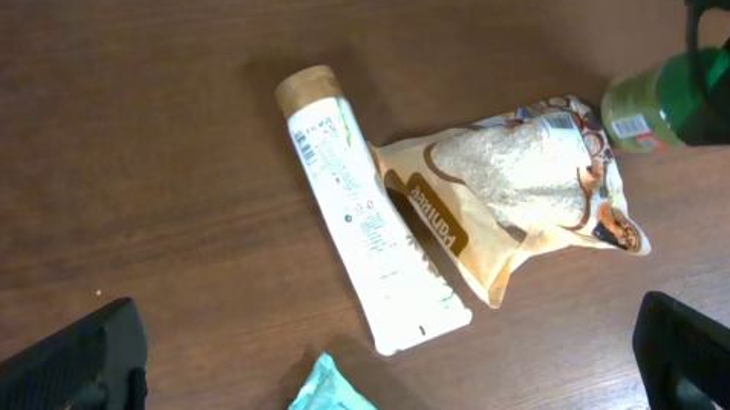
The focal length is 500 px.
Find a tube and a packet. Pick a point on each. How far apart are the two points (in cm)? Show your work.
Tube: at (410, 302), depth ≈ 33.6 cm
Packet: at (508, 179), depth ≈ 38.6 cm
Offset across the image ≈ 11.1 cm
Depth offset = 38.6 - 33.6 = 5.0 cm
Distance = √(offset across the image² + depth offset²) = √(11.1² + 5.0²) = 12.2 cm
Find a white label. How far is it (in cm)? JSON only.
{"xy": [631, 126], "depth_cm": 39.2}
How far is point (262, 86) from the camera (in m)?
0.405
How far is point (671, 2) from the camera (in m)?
0.483
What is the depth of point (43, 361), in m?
0.068
